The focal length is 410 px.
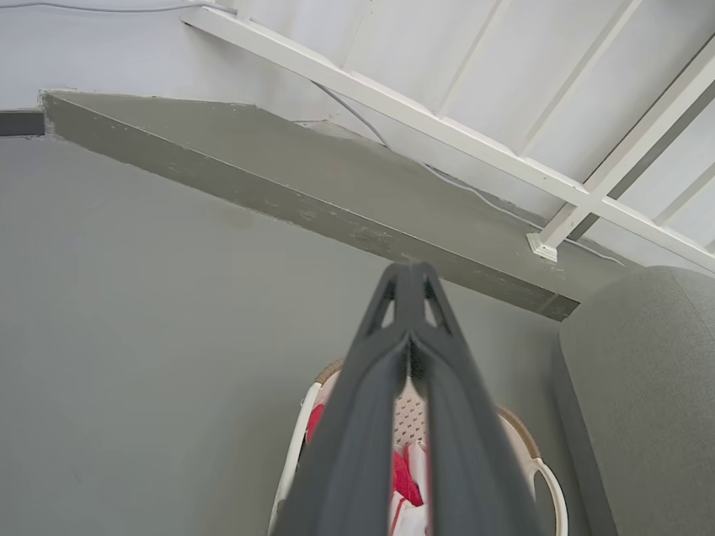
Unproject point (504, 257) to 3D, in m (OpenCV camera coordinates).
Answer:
(0.315, -0.024, 0.858)

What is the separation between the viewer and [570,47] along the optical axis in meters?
0.770

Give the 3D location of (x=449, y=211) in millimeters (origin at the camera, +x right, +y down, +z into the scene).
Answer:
(203, -126, 894)

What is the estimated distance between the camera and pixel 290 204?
0.743m

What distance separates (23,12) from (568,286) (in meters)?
1.050

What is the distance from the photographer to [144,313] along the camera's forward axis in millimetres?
554

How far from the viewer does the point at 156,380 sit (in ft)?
1.656

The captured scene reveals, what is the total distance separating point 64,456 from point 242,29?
0.640 meters

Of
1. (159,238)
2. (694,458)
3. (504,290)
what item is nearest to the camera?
(694,458)

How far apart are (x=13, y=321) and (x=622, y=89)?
3.902ft

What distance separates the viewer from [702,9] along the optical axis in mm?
744

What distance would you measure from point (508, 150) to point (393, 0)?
359 millimetres

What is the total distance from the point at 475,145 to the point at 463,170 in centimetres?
25.2

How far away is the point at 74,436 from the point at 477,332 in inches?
24.36

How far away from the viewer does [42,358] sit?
0.473 m

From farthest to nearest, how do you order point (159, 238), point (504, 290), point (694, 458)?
point (504, 290)
point (159, 238)
point (694, 458)

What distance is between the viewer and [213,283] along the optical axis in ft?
2.048

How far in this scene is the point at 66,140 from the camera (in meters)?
0.689

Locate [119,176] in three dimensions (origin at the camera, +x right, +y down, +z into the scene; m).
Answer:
(-0.388, -0.150, 0.688)

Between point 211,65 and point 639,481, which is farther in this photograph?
point 211,65

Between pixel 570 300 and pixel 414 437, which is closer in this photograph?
pixel 414 437

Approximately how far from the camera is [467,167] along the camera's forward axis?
101.0 cm

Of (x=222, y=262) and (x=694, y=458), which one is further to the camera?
(x=222, y=262)
